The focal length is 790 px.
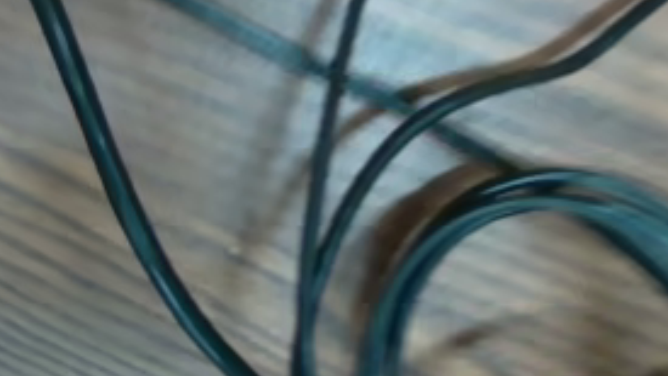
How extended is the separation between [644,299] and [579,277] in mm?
23

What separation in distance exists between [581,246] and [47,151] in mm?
154

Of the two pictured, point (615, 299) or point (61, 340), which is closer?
point (61, 340)

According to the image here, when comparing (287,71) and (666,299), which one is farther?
(666,299)

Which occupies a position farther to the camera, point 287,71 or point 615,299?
point 615,299

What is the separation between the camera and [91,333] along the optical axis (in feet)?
0.695

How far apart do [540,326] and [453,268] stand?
3.4 centimetres

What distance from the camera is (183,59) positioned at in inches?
8.24

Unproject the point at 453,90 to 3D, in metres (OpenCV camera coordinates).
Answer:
(0.033, -0.026, 0.224)

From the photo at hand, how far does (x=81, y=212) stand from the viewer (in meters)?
0.208

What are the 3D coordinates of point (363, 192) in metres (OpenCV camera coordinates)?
(0.008, 0.002, 0.222)

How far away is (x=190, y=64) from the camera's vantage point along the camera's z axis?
21.0cm

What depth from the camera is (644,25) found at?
23.2cm

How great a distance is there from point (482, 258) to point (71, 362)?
12.0 cm

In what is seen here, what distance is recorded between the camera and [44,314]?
0.686 feet

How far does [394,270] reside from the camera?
224mm

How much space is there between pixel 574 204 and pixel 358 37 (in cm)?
7.9

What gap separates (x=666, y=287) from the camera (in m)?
0.243

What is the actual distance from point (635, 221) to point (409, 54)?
0.280 feet

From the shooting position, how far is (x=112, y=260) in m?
0.211

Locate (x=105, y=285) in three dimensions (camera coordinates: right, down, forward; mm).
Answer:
(-62, 27, 211)
